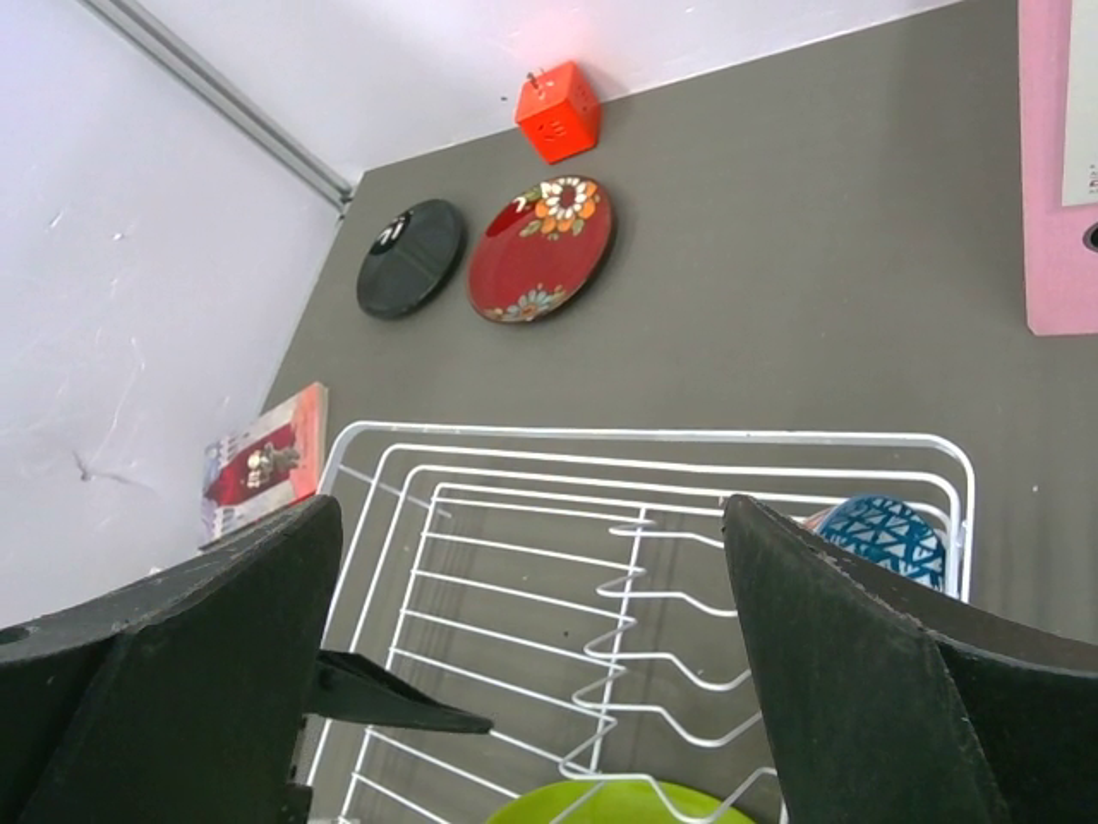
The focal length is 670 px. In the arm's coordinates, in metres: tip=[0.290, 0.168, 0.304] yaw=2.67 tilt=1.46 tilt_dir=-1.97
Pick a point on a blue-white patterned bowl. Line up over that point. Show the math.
Blue-white patterned bowl: at (879, 527)
Where the gripper would land: (828, 700)
Error right in the image ≈ 0.052 m
Error up in the image ≈ 0.061 m
Image right, in the arm's axes = (cos(yaw), sin(yaw)) = (cos(2.67), sin(2.67)) = (-0.891, 0.454)
Image up, in the arm's axes = (-sin(yaw), cos(yaw)) = (-0.454, -0.891)
Move = error right × image right + error up × image up = 0.052 × (-0.891, 0.454) + 0.061 × (-0.454, -0.891) = (-0.074, -0.031) m
Target = tip + move = (0.290, 0.168) + (-0.074, -0.031) = (0.216, 0.137) m
Length of the move = √((-0.074)² + (-0.031)²) = 0.080 m
Lined up to begin with (within 0.02 m)? 0.080 ≥ 0.02, so no
